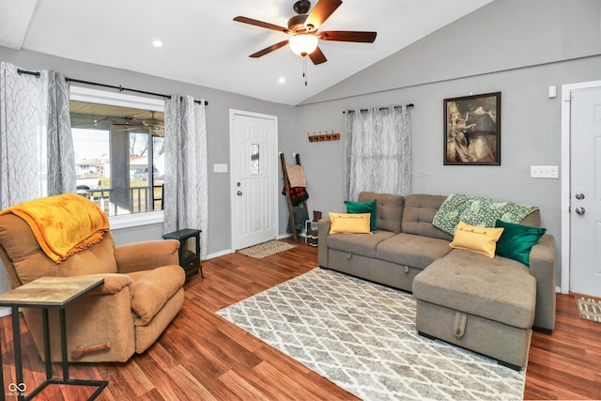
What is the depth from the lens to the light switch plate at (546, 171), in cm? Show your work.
Edges: (530, 171), (559, 172)
Physical size across the line of sight ≈ 29.8 cm
Apparent size = √((559 − 530)² + (172 − 171)²) = 29 px
Focal length ≈ 310 px
Depth = focal length × physical size ÷ apparent size = 310 × 29.8 ÷ 29 = 318.6 cm
